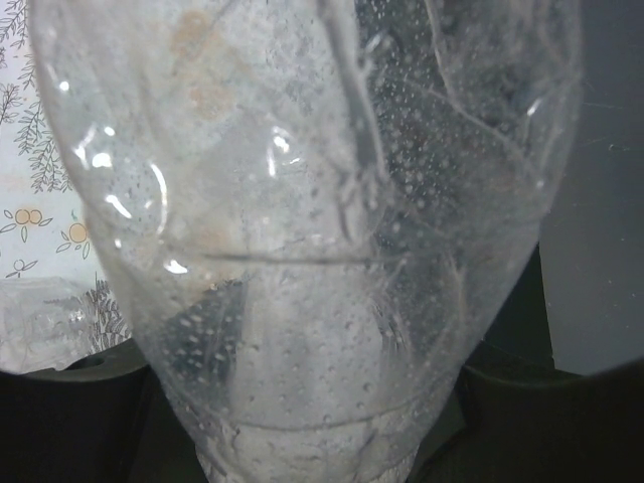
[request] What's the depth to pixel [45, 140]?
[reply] 10.3 inches.
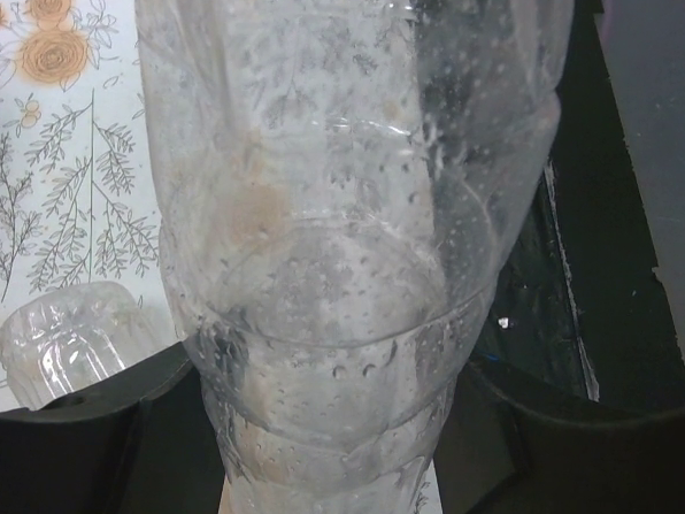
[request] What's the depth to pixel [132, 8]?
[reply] 11.7 inches.
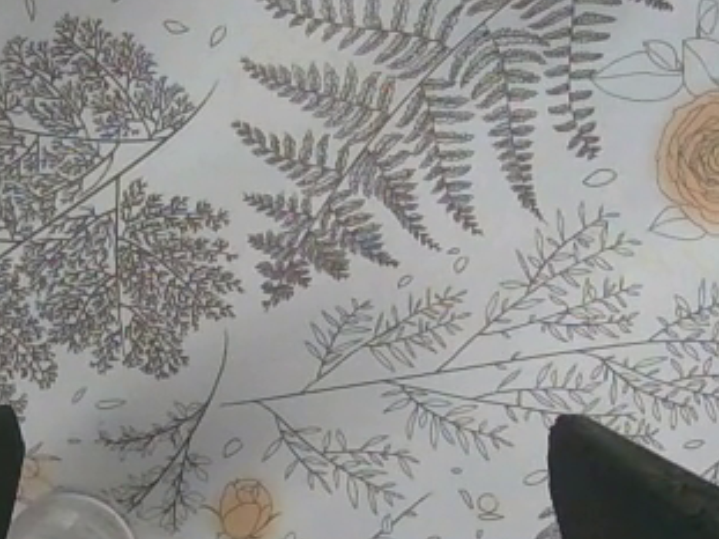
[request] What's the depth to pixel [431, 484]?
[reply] 10.7 inches.
